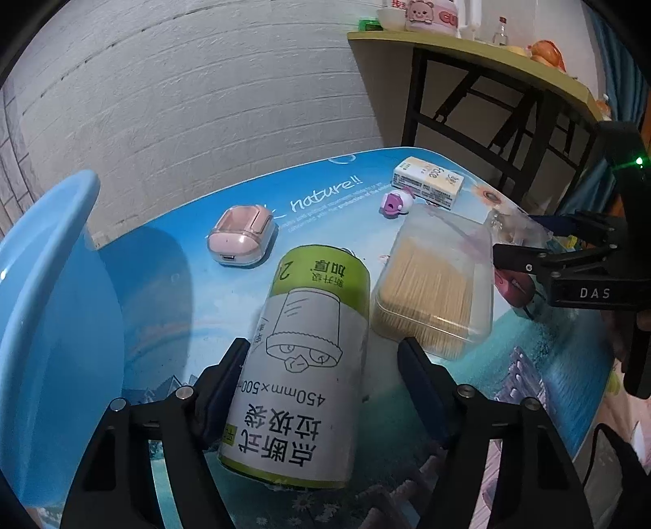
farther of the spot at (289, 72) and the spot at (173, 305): The spot at (289, 72)
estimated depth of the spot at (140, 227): 20.6 cm
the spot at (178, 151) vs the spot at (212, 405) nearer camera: The spot at (212, 405)
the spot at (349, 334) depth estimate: 8.8 cm
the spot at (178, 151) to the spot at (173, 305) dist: 55.4 cm
